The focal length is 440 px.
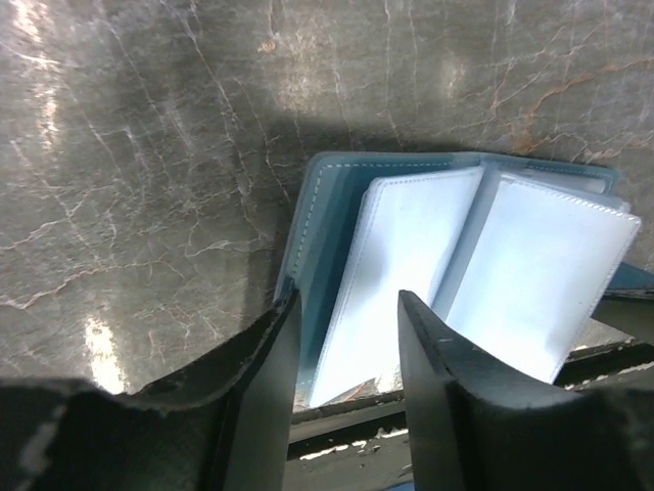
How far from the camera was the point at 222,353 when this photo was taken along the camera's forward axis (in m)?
0.094

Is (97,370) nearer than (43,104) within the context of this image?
No

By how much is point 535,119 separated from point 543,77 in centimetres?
1.6

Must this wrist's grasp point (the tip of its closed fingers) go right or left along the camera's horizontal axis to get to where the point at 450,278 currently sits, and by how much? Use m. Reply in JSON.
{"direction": "right", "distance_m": 0.042}

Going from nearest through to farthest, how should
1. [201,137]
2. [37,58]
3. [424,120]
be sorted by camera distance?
[37,58] < [201,137] < [424,120]

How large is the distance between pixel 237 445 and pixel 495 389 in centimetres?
4.1

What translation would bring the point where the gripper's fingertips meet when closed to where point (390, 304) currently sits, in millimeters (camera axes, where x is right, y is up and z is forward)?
(15, -2, 7)

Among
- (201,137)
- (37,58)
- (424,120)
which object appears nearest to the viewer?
(37,58)

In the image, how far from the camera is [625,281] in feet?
0.638

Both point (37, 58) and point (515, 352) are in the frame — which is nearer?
point (37, 58)

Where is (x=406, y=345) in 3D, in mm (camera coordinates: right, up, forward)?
(21, -27, 117)

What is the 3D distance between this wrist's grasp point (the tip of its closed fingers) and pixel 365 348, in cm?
2.2

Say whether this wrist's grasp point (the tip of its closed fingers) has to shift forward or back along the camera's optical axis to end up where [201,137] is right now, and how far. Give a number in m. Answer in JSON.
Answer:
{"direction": "back", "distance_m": 0.018}

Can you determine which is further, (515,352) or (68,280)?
(515,352)

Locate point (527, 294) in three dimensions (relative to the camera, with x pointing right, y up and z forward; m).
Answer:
(0.075, -0.018, 0.161)

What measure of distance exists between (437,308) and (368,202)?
7.9 cm

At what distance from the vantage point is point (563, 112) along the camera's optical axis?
16.9cm

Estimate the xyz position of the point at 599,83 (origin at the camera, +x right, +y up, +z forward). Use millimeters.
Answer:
(108, 64, 167)

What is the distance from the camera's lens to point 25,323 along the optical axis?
14.4 centimetres

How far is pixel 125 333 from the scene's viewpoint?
158 millimetres

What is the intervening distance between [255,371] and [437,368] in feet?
0.111

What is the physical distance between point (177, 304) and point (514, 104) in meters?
0.142

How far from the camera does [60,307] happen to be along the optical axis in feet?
0.474

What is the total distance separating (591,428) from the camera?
33mm

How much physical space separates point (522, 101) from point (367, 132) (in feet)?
0.207

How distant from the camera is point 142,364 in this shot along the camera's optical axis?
0.167 m

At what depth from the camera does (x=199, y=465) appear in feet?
0.184
